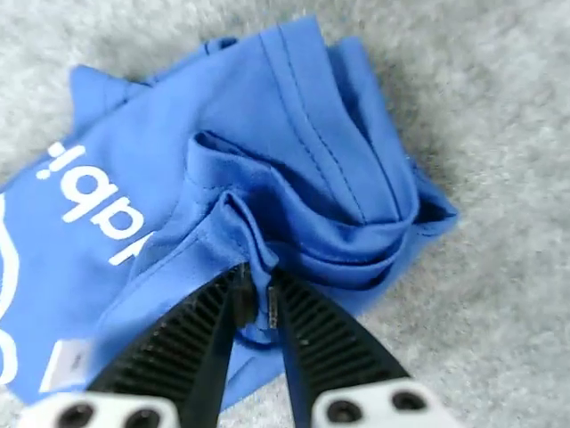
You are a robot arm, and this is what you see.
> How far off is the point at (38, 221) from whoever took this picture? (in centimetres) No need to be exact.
15
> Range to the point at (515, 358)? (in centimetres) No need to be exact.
17
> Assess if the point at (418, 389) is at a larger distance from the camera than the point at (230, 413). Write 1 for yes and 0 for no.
0
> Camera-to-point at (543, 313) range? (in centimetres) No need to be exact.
17
